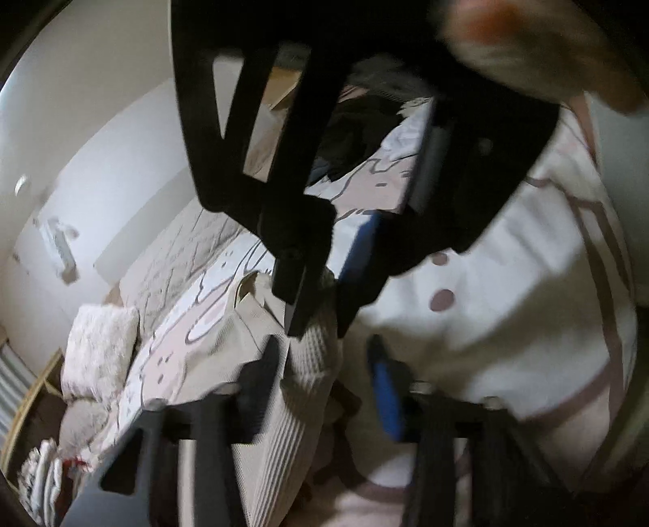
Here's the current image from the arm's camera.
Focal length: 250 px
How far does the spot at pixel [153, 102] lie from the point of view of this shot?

approx. 89.9 cm

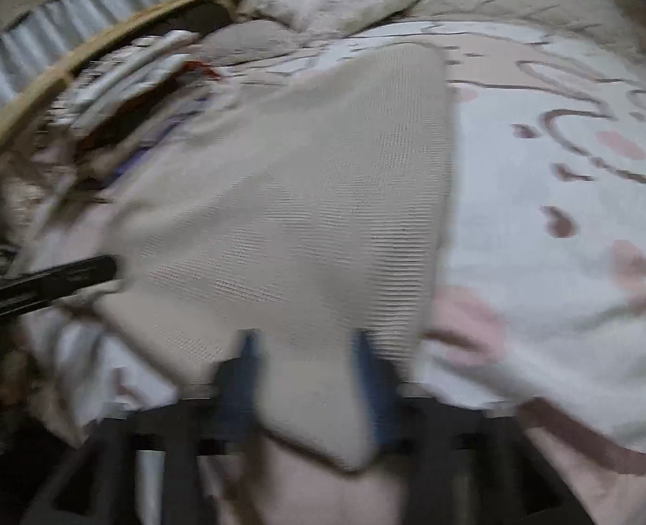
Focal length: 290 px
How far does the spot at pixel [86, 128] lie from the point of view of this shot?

approx. 28.6 cm

